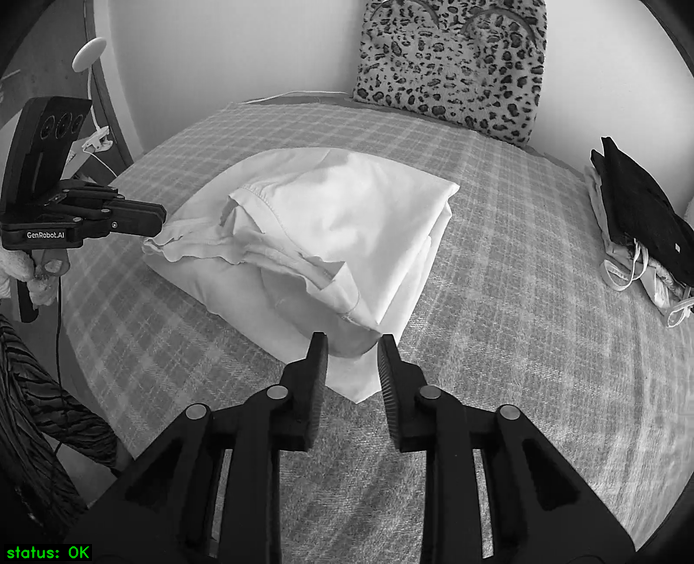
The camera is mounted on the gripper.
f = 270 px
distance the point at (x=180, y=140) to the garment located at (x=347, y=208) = 474 mm
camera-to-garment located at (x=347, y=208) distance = 190 mm
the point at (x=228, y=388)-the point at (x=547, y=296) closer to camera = the point at (x=228, y=388)
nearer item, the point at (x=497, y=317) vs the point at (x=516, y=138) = the point at (x=497, y=317)
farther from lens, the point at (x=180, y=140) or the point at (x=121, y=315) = the point at (x=180, y=140)
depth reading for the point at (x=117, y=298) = 182 mm
